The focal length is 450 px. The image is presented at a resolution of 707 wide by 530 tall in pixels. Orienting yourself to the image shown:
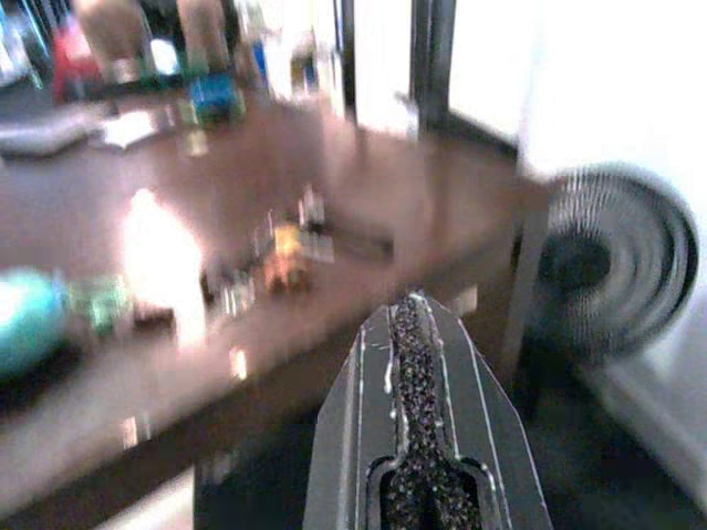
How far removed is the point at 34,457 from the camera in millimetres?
238

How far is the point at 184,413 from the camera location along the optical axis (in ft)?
0.853

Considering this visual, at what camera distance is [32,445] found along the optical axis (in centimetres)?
24.4

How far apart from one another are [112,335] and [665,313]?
79.8 centimetres

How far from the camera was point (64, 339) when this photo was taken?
31.6cm

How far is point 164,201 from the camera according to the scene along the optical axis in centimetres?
51.3

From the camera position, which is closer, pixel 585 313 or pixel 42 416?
pixel 42 416

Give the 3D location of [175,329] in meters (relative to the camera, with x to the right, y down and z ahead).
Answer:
(-0.123, 0.045, 0.318)

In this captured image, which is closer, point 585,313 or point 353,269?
point 353,269

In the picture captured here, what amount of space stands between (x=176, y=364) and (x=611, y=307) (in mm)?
726

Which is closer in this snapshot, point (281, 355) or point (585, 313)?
point (281, 355)

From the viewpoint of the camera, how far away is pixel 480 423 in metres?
0.069

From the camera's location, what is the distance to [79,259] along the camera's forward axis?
1.348 ft

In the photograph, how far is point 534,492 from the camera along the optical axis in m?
0.062

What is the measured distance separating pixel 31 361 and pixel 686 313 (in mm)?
985

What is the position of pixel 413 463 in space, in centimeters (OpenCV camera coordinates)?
(0.8, 2.9, 6.6)

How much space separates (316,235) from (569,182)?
0.516m
